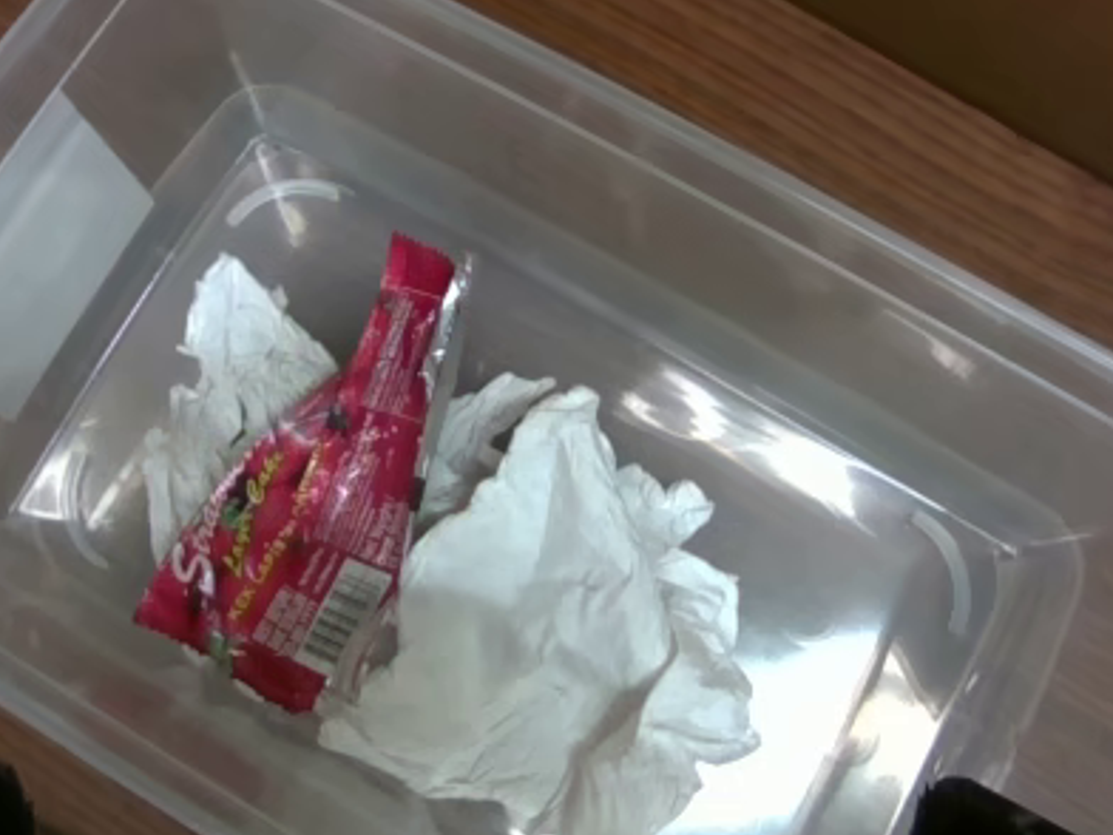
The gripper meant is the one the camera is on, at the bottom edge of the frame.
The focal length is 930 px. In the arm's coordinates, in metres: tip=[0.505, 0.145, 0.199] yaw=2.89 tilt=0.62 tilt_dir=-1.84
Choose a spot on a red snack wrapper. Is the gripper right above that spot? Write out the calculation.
Red snack wrapper: pixel (273, 586)
Spot straight below the gripper: (461, 706)
Gap right in the image: about -0.054 m
Gap up in the image: about 0.034 m
Image right, in the arm's axes = (cos(yaw), sin(yaw)) = (cos(2.89), sin(2.89)) = (-0.969, 0.249)
Image up, in the arm's axes = (-sin(yaw), cos(yaw)) = (-0.249, -0.969)
Move = gap right * image right + gap up * image up = -0.054 * (-0.969, 0.249) + 0.034 * (-0.249, -0.969) = (0.044, -0.046) m
Goal = tip + move = (0.505, 0.145) + (0.044, -0.046) = (0.549, 0.099) m
Distance to move = sqrt(0.044^2 + (-0.046)^2) = 0.064 m
Lined up (within 0.02 m)? 0.064 >= 0.02, so no
